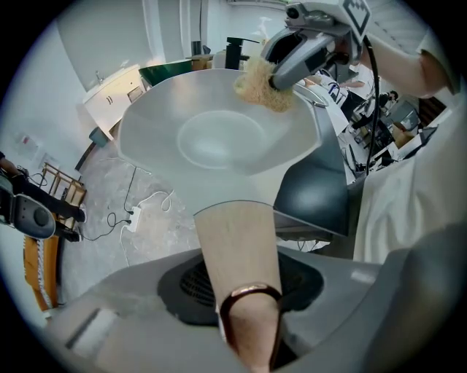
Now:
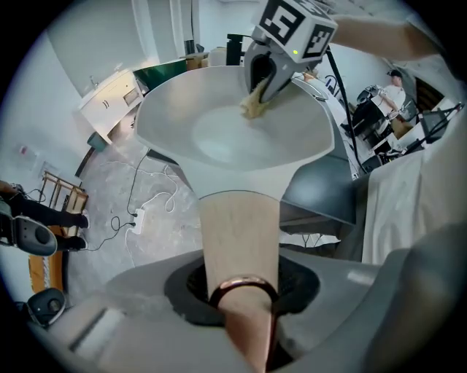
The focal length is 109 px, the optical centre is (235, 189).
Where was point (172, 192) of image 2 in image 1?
[169, 192]
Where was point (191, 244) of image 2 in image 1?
[185, 244]
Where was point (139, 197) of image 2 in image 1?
[136, 194]
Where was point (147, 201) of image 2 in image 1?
[144, 199]
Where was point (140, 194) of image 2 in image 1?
[137, 192]
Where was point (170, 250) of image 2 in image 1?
[164, 249]
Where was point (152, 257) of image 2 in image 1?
[145, 255]
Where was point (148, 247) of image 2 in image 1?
[142, 245]
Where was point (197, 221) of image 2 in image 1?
[192, 222]
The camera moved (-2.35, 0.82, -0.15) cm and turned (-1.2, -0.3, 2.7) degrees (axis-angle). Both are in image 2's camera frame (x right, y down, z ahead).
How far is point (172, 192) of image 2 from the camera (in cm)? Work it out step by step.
Match in image 1: (169, 192)
Lens distortion: too large to triangulate
Depth ≈ 95.0 cm
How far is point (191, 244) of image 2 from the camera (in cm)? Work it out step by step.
Match in image 1: (185, 244)
Lens distortion: too large to triangulate
Depth ≈ 84.1 cm
